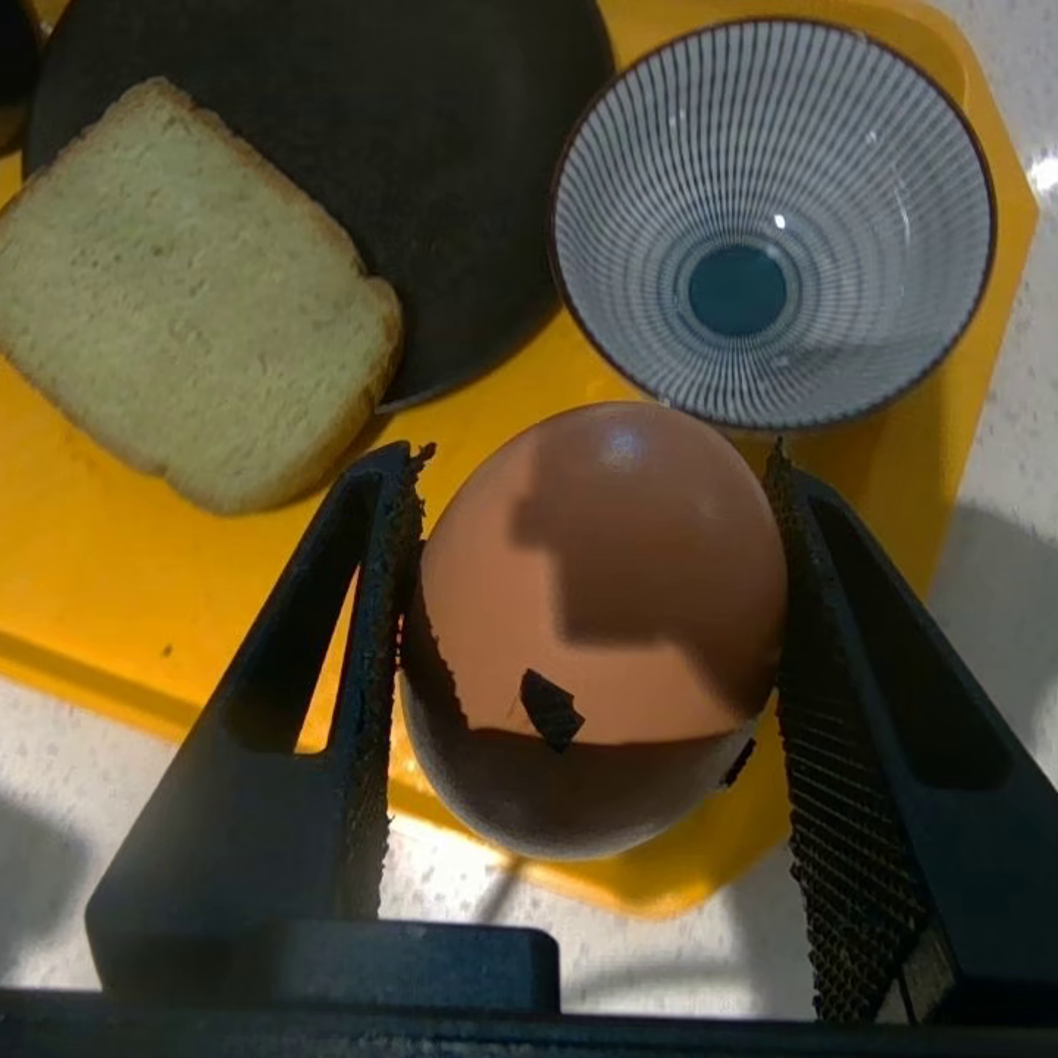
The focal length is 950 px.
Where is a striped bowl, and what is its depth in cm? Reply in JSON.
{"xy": [770, 221], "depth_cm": 28.0}
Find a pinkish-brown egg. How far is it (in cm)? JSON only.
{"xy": [600, 626], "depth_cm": 9.5}
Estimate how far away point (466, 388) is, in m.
0.305
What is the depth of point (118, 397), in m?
0.287
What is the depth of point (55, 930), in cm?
30.9
